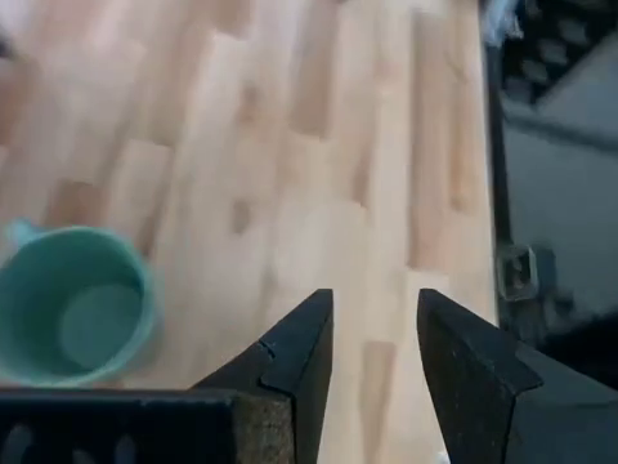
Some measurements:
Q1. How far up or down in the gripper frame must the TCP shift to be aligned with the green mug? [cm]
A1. 10.8 centimetres down in the wrist view.

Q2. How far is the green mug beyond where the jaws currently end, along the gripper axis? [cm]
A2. Estimated 16.8 centimetres.

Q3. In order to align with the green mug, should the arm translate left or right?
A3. Left for the green mug.

